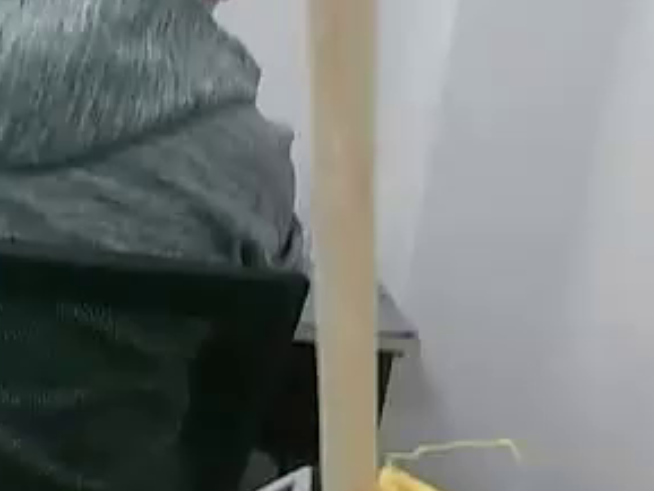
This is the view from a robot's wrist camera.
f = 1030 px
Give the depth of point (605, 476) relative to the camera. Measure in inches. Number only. 48.4
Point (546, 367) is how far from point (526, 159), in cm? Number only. 29.0
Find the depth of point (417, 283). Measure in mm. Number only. 1667
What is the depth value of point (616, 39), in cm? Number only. 125.5
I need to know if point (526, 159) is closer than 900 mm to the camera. No
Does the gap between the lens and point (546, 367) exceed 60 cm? Yes
